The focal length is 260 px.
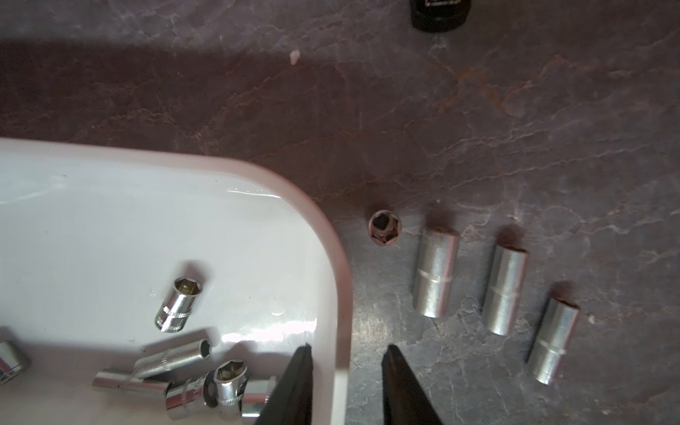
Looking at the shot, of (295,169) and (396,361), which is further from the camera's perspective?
(295,169)

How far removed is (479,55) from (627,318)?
17.9 cm

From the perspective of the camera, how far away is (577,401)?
0.173m

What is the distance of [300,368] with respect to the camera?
8.2 centimetres

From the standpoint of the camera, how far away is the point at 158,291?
0.539ft

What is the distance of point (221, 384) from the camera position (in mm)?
158

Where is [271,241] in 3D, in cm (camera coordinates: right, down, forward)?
(-4.1, 1.6, 15.8)

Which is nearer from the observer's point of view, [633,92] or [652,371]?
[633,92]

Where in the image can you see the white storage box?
(96, 158)

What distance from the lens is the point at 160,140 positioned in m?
0.155

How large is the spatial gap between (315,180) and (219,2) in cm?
10.2

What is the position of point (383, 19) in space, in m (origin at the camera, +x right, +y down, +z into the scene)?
(0.024, -0.097, 0.142)

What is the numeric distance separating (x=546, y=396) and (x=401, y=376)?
0.169 metres

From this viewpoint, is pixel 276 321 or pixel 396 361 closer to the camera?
pixel 396 361

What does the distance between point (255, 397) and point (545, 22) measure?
10.07 inches

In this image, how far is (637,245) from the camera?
156 millimetres

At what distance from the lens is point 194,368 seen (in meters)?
0.171

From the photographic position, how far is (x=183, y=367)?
17.0 cm
